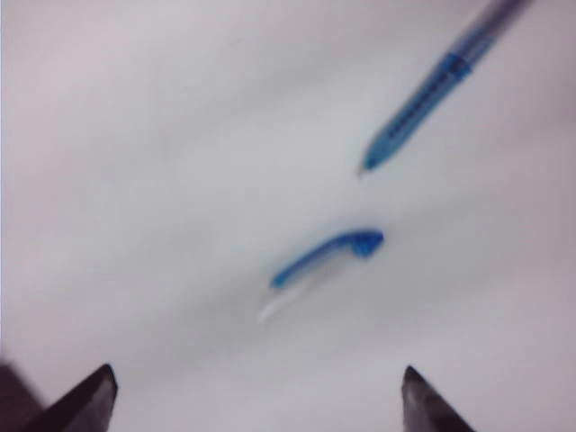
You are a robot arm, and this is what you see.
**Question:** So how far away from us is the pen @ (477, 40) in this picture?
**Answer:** about 142 mm

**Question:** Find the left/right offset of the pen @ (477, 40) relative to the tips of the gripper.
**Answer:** 71 mm to the right

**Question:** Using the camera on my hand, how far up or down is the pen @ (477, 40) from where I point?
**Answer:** 64 mm up

